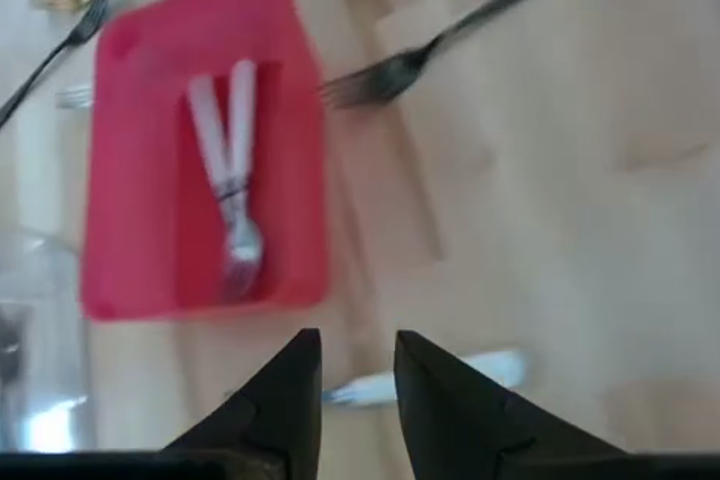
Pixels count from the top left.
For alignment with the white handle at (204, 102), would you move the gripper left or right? left
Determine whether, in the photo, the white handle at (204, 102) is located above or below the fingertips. above
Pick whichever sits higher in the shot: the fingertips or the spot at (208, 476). the fingertips
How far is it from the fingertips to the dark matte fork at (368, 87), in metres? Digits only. 0.224
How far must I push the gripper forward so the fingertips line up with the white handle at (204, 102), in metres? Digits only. 0.248
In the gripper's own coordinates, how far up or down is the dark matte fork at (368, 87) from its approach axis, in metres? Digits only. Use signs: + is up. 0.055
